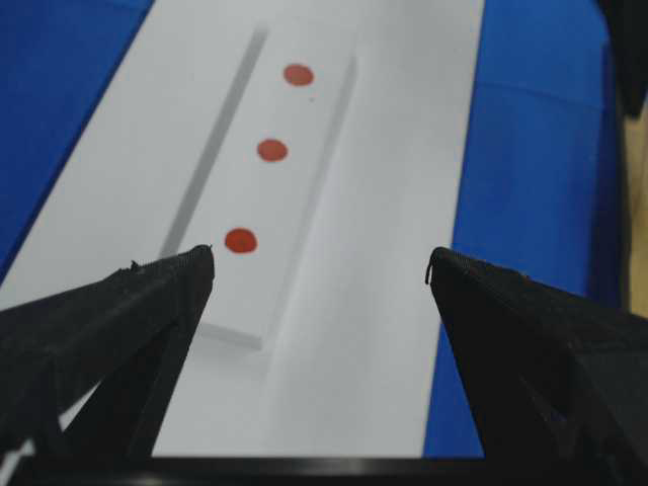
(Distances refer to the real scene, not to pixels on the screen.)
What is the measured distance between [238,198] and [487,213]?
149mm

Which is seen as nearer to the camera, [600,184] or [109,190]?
[109,190]

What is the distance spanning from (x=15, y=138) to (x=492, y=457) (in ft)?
1.134

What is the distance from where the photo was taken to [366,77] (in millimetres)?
425

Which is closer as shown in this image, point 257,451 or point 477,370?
point 477,370

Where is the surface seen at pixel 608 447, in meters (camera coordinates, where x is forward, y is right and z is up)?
(0.086, 0.040, -0.028)

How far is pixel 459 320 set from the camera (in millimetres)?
143

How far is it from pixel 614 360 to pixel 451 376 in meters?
0.245

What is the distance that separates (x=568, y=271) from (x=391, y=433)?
0.145 metres

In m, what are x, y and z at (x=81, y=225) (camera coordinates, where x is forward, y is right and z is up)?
(0.348, -0.125, 0.008)

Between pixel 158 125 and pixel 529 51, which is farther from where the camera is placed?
pixel 529 51

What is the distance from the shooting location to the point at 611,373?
3.49 inches

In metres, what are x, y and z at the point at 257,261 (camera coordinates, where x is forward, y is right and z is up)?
(0.328, -0.028, -0.011)

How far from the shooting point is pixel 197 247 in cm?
16.0

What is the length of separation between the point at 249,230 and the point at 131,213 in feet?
0.230

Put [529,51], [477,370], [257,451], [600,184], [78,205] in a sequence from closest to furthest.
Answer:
[477,370], [257,451], [78,205], [600,184], [529,51]

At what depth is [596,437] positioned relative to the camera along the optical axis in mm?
87

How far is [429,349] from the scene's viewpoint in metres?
0.332

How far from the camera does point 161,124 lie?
389 millimetres

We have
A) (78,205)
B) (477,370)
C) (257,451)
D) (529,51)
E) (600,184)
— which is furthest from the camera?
(529,51)

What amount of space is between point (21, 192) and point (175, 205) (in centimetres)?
8.7

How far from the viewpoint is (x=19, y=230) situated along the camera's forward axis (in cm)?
34.9

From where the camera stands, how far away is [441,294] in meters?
0.155
